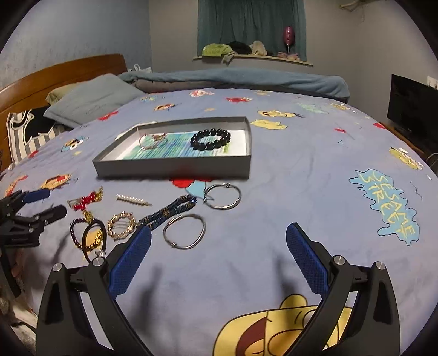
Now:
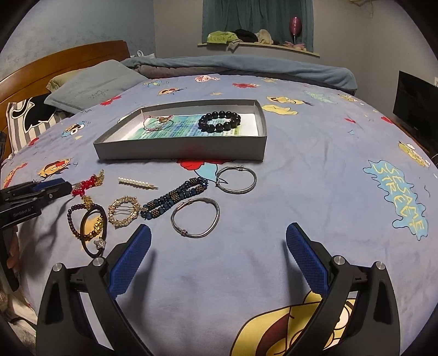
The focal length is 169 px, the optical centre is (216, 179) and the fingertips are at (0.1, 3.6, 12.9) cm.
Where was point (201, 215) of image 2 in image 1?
[189, 229]
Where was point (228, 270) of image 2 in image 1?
[211, 277]
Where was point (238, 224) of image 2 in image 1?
[222, 237]
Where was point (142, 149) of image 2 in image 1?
[137, 168]
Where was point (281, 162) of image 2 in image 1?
[266, 178]
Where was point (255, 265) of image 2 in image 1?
[235, 273]
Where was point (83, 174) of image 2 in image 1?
[84, 190]
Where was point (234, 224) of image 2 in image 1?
[218, 237]
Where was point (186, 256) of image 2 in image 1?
[175, 265]
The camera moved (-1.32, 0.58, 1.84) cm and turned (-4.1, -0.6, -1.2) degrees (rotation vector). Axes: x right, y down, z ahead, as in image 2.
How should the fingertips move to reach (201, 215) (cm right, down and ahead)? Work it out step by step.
Same point in image 1: (189, 229)
Lens distortion: small
Without the rotation = (189, 229) rotated by (4.1, 0.6, 1.2) degrees = (190, 215)
Shift in x = 190 - 201 = -11 px
Pixels from centre = 190 - 216 = -26 px
Depth = (focal length * move right - pixels from centre * move ahead) / shift = (169 * (-1.32) - (-26) * 1.84) / (-11) = (-223.08 - (-47.84)) / (-11) = -175.24 / (-11) = 15.9 cm
Right of the camera = (x - centre x) * depth / focal length = (201 - 216) * 15.9 / 169 = -1.4 cm
Down from the camera = (y - centre y) * depth / focal length = (215 - 179) * 15.9 / 169 = 3.4 cm
Offset = (right, down, depth) - fingertips = (-1.4, 3.4, 15.9) - (0.1, 3.6, 12.9) = (-1.5, -0.2, 3.0) cm
Between the fingers? no
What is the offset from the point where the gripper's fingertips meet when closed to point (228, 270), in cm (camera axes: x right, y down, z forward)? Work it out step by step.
Same point in image 1: (211, 277)
Lens distortion: too large to triangulate
Depth by eye ≈ 11.0 cm
Right of the camera ≈ 0.9 cm
Down from the camera ≈ 6.6 cm
Offset = (right, down, depth) - fingertips = (0.9, 6.6, 11.0) - (0.1, 3.6, 12.9) = (0.8, 3.0, -1.9) cm
Between the fingers? no
